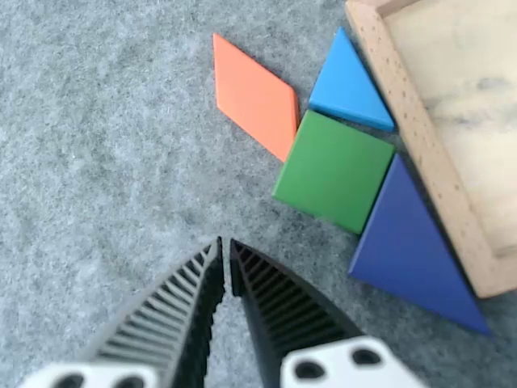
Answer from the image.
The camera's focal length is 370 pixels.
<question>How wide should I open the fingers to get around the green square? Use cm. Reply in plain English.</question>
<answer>The width across the green square works out to 3.1 cm.</answer>
